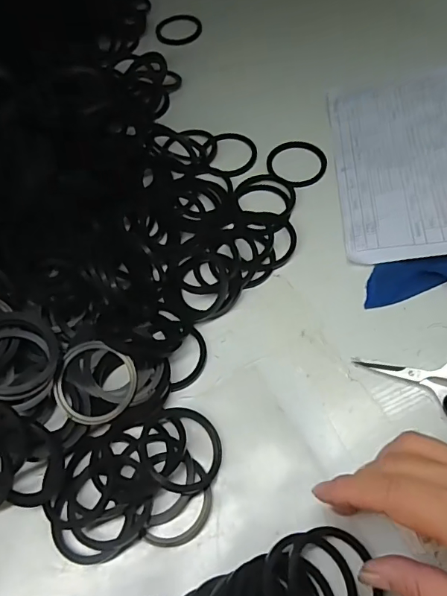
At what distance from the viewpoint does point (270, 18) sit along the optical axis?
54.6 cm

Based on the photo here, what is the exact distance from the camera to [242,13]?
0.56 metres

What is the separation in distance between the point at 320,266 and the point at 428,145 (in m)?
0.16

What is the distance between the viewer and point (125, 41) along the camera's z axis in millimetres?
542

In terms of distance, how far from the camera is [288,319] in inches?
14.00

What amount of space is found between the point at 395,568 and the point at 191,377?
172 mm

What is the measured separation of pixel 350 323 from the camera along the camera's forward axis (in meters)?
0.35

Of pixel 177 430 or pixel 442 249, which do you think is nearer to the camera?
pixel 177 430

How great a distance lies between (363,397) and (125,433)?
0.17 m

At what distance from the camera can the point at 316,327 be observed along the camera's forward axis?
34.8 centimetres

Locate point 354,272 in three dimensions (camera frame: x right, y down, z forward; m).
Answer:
(0.107, -0.021, 0.367)

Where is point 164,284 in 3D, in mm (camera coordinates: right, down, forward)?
(-48, -11, 366)

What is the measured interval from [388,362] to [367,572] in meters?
0.14

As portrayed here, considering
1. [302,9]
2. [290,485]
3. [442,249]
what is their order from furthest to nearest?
[302,9] → [442,249] → [290,485]

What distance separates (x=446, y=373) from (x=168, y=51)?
46.8cm

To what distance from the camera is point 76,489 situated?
29.6cm

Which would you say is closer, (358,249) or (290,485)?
(290,485)

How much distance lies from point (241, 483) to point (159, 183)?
27.1 cm

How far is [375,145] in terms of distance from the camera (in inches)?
16.74

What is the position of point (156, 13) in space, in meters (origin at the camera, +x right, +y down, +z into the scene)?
(-0.085, -0.361, 0.573)

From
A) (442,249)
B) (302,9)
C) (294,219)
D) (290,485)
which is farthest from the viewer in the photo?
(302,9)

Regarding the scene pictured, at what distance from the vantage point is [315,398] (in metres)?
0.32
